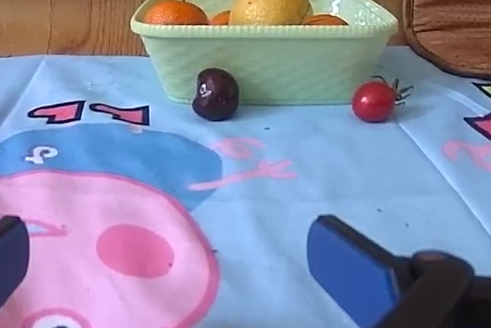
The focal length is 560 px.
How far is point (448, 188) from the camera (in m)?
0.24
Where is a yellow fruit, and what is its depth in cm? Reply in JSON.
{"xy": [268, 3], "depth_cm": 36.1}
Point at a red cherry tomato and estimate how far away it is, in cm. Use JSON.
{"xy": [373, 102], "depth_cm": 31.1}
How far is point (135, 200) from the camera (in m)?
0.25
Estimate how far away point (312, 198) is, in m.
0.25
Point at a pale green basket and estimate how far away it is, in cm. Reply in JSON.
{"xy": [281, 64], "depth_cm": 33.6}
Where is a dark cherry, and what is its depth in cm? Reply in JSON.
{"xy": [218, 91], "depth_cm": 32.5}
